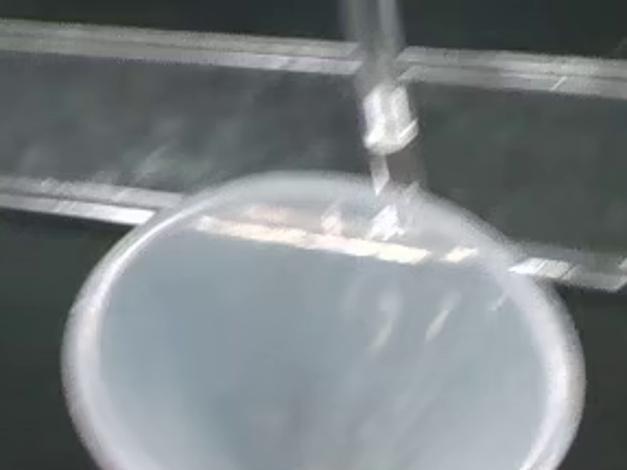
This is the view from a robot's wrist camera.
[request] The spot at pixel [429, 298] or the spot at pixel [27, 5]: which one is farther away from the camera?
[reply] spot at pixel [27, 5]
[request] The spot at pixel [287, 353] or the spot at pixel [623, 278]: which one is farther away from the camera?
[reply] spot at pixel [623, 278]
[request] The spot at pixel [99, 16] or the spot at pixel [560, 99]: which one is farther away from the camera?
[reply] spot at pixel [99, 16]
